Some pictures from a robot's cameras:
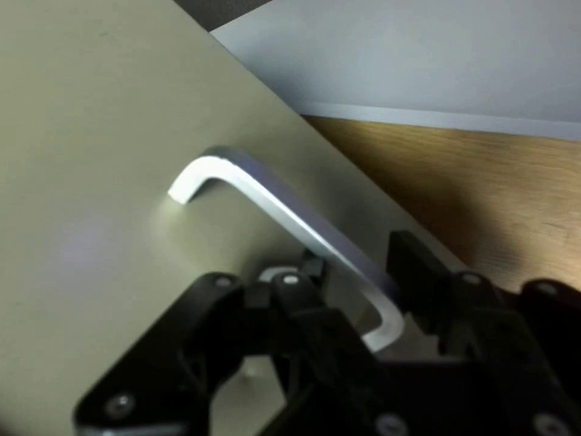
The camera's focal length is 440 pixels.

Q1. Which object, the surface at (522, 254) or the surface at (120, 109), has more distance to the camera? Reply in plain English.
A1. Of the surface at (522, 254) and the surface at (120, 109), the one farther from the camera is the surface at (522, 254).

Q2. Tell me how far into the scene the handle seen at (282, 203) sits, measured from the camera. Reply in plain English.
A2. The range from the camera to the handle seen at (282, 203) is 15.0 cm.

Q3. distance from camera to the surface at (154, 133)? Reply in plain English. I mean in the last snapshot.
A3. The camera is separated from the surface at (154, 133) by 17.1 cm.

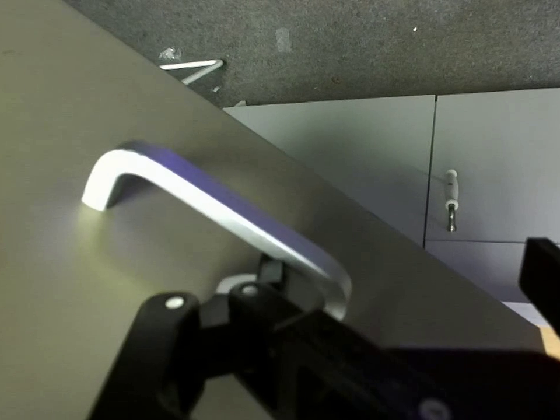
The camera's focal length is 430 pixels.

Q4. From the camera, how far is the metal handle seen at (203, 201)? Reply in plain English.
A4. Seen from the camera, the metal handle seen at (203, 201) lies at a depth of 12.7 cm.

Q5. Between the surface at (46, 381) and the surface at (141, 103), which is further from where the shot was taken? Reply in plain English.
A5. When the surface at (141, 103) and the surface at (46, 381) are compared by camera distance, the farther is the surface at (141, 103).

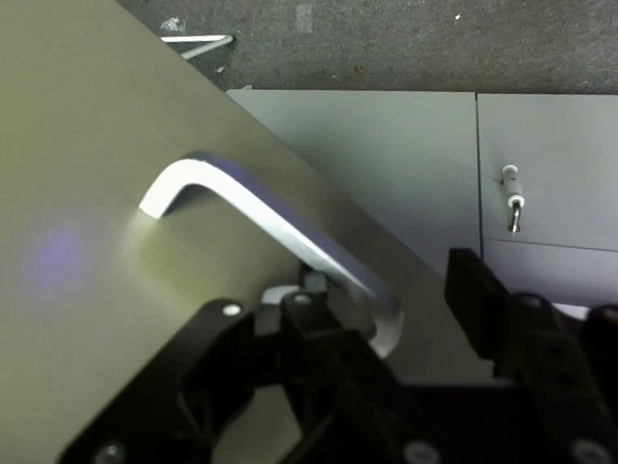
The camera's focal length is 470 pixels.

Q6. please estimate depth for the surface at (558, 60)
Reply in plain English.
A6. Looking through the camera, the surface at (558, 60) is about 112.7 cm away.

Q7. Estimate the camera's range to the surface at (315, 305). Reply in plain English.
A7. The depth of the surface at (315, 305) is 12.2 cm.

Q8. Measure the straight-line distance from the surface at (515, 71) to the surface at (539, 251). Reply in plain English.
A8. In the real scene, the surface at (515, 71) and the surface at (539, 251) are separated by 78.1 cm, point to point.

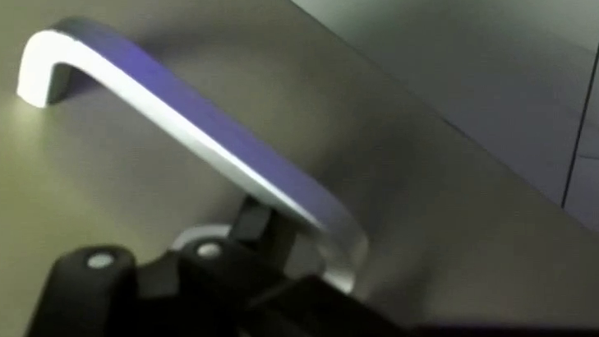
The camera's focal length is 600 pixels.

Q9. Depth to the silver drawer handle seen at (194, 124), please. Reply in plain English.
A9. From where the picture was taken, the silver drawer handle seen at (194, 124) is about 12.5 cm away.

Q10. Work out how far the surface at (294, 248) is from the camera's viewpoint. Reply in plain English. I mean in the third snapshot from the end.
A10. As far as I can tell, the surface at (294, 248) is 13.0 cm from the camera.

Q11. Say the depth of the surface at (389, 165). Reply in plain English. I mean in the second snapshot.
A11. From where the picture was taken, the surface at (389, 165) is about 77.3 cm away.

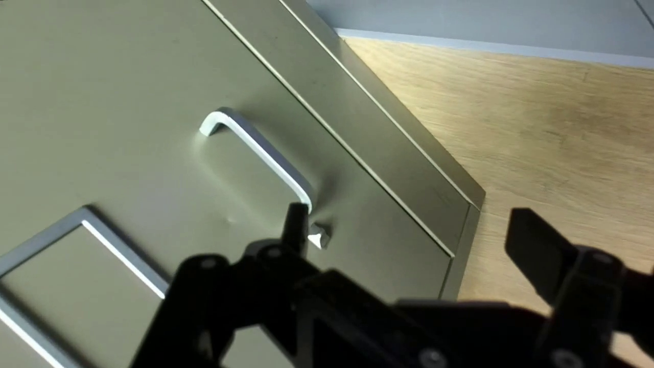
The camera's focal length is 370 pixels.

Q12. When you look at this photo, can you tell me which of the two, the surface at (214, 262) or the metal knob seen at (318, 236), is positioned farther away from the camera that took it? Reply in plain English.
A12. Given the surface at (214, 262) and the metal knob seen at (318, 236), the farther one from the lens is the metal knob seen at (318, 236).

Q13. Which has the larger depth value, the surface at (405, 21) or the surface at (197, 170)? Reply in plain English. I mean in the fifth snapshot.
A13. Of the surface at (405, 21) and the surface at (197, 170), the one with the larger depth is the surface at (405, 21).

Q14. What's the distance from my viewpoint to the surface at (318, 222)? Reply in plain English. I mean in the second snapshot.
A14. The surface at (318, 222) has a depth from the camera of 18.1 cm.

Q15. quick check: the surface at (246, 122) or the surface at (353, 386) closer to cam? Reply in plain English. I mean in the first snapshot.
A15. Of the two, the surface at (246, 122) and the surface at (353, 386), the one nearest the camera is the surface at (353, 386).

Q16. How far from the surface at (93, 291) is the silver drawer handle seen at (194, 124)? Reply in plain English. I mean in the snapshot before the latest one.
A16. The distance separating the silver drawer handle seen at (194, 124) and the surface at (93, 291) is roughly 3.9 cm.

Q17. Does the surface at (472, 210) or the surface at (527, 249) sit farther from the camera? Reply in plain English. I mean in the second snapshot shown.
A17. Of the surface at (472, 210) and the surface at (527, 249), the more distant from the viewpoint is the surface at (472, 210).

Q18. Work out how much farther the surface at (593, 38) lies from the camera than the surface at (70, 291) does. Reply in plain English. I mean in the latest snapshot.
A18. With the surface at (70, 291) set to zero depth, the surface at (593, 38) sits at 15.0 cm.

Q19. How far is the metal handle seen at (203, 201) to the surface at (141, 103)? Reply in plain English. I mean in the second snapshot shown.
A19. Measured point to point, the metal handle seen at (203, 201) and the surface at (141, 103) are 7.7 cm apart.

